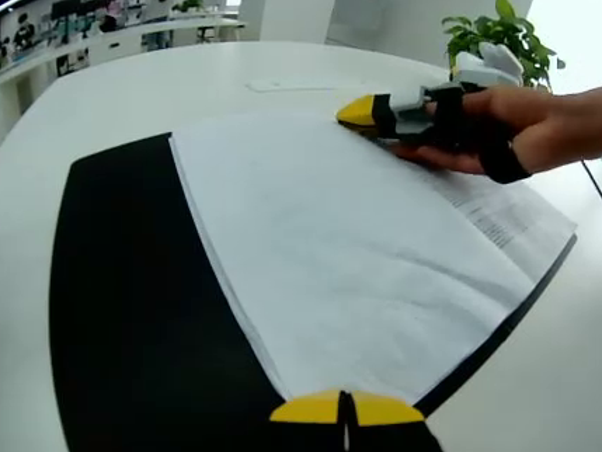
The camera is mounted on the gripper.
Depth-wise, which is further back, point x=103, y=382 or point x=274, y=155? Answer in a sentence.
Point x=274, y=155 is more distant.
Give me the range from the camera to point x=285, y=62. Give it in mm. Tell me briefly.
Roughly 609 mm.
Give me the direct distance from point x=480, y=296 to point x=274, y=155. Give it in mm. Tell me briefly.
About 198 mm.
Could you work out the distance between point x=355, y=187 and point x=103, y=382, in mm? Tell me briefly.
213 mm
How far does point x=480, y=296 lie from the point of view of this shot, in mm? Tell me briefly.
About 155 mm.
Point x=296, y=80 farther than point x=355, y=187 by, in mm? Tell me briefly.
By about 251 mm.
